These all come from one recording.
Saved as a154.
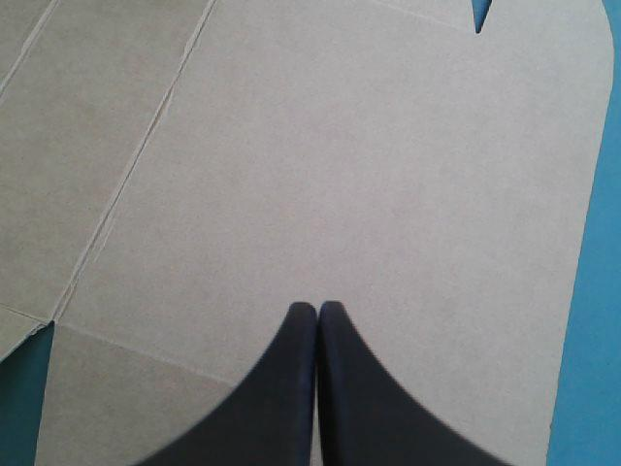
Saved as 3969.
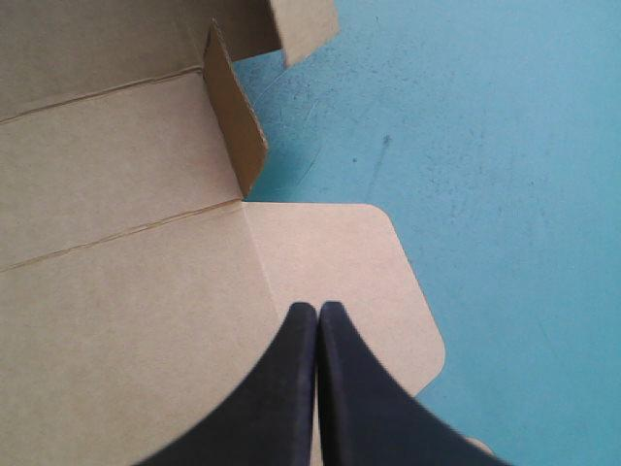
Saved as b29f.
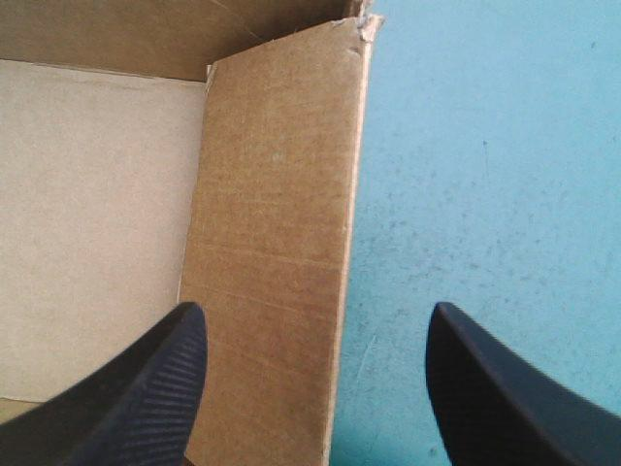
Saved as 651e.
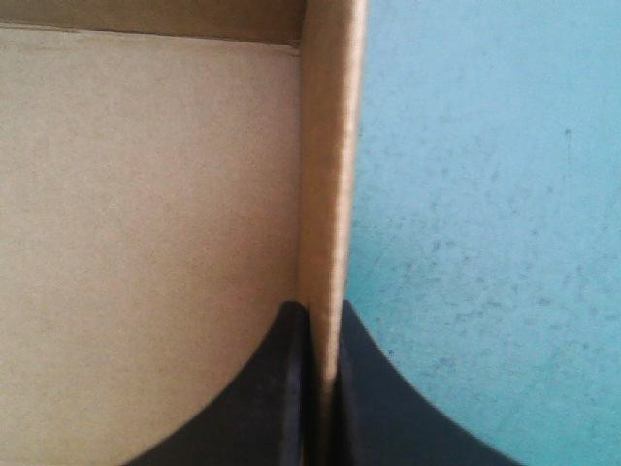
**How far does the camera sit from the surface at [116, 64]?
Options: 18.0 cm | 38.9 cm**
18.0 cm

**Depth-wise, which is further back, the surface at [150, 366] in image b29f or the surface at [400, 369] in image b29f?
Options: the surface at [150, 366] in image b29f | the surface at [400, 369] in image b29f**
the surface at [400, 369] in image b29f

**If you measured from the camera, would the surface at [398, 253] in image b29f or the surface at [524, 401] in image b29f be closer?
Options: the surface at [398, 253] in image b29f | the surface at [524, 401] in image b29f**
the surface at [524, 401] in image b29f

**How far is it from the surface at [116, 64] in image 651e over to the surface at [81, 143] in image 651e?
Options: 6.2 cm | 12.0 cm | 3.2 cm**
3.2 cm

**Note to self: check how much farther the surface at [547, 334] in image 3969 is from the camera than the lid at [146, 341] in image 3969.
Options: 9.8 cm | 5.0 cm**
5.0 cm

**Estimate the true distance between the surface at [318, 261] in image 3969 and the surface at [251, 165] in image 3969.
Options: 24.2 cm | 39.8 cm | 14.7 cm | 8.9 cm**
8.9 cm

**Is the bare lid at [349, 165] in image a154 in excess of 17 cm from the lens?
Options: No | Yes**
Yes

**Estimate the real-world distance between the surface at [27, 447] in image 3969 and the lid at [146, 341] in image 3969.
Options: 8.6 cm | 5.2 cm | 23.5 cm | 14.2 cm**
8.6 cm

